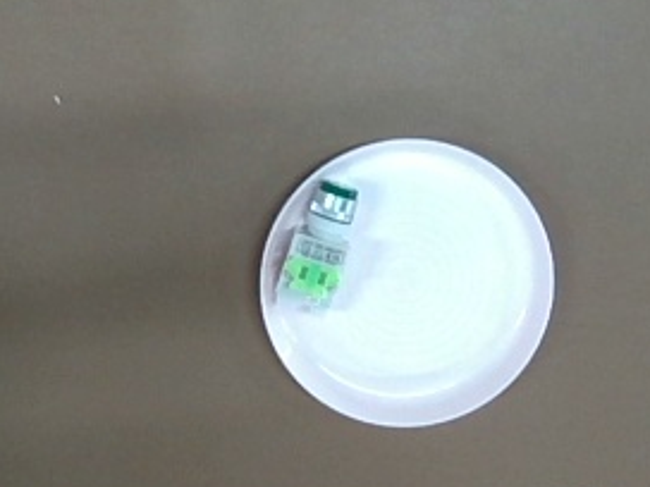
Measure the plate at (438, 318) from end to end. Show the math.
Physical span ≈ 18.7 cm
Endpoints: (259, 282), (553, 282)
Span in the image = 553 − 259 = 294 px
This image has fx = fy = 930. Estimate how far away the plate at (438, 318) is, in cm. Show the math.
Depth = focal length × physical span ÷ span in the image = 930 × 18.7 ÷ 294 = 59.2 cm
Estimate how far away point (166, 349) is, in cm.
59.7
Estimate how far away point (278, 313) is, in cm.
58.1
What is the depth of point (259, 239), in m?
0.591
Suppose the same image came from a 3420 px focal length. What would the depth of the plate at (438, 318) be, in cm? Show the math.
Depth = focal length × physical span ÷ span in the image = 3420 × 18.7 ÷ 294 = 217.5 cm
